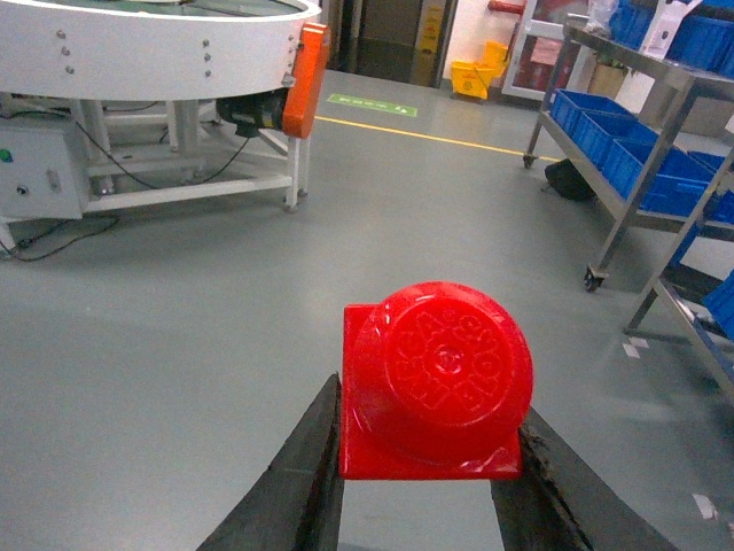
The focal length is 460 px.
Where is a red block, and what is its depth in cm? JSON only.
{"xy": [437, 387], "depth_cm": 6.8}
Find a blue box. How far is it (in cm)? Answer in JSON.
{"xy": [598, 129], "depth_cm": 217.5}
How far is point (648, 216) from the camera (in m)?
1.766
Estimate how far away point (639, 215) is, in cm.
176.6
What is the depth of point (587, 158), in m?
2.230
